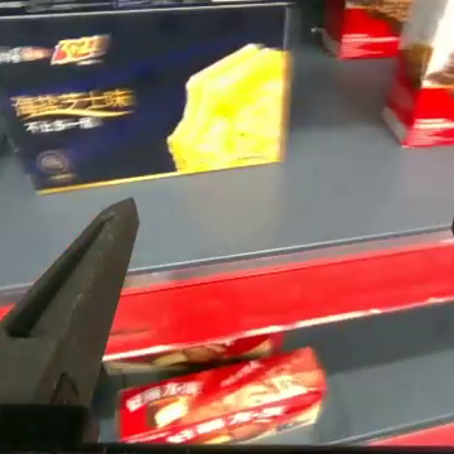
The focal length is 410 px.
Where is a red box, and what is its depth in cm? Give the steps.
Pixel: (230, 404)
Edges: (119, 430), (326, 383)
Apparent size = √((326 − 119)² + (430 − 383)²) = 212 px
Real size ≈ 24.6 cm
Distance from the camera = focal length × real size / apparent size = 410 × 24.6 / 212 = 47.6 cm
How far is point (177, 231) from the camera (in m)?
0.243
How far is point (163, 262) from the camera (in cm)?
22.6
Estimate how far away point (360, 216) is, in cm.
25.7
